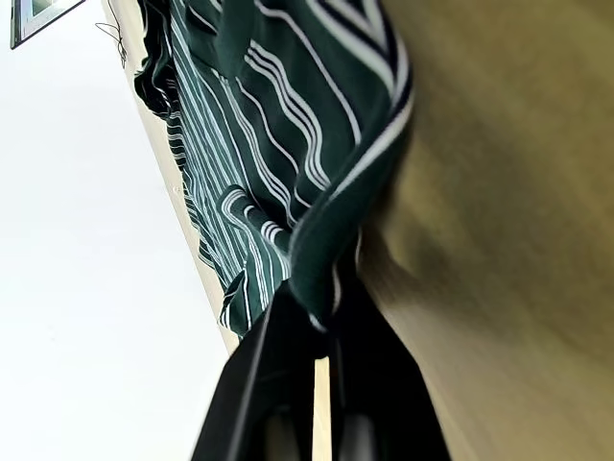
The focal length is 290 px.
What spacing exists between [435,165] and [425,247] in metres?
0.021

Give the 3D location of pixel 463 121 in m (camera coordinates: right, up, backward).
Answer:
(0.032, 0.027, -0.061)

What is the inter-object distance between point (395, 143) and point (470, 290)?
1.58 inches

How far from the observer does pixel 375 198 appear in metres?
0.080

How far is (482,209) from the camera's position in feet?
0.208

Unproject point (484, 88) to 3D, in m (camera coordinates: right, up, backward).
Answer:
(0.033, 0.031, -0.056)

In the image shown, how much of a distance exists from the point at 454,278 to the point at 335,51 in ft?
0.221

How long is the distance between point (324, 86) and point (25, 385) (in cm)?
95.0

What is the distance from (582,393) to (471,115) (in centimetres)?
5.9

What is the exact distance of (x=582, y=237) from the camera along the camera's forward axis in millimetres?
49

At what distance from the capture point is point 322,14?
7.8 cm

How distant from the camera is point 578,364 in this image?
2.19 inches

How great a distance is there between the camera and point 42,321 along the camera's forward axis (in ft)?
2.333

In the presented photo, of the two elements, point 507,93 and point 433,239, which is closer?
point 507,93

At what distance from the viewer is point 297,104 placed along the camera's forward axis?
0.102 meters

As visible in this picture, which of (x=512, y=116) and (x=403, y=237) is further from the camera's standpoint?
(x=403, y=237)

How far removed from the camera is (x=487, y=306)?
69mm

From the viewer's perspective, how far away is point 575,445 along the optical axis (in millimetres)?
60

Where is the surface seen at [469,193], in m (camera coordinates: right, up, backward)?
(0.035, 0.012, -0.065)
